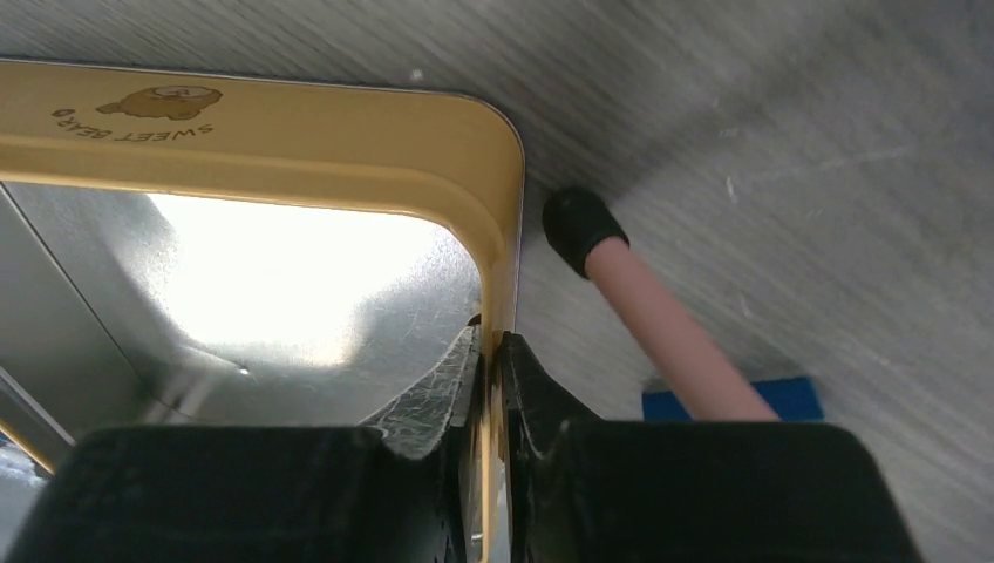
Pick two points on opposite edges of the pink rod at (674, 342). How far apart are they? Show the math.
Physical size ≈ 1.3 cm
Edges: (653, 362), (696, 324)
Apparent size = √((696 − 653)² + (362 − 324)²) = 57 px
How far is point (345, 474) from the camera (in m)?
0.035
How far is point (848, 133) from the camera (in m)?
0.133
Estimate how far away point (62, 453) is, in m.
0.200
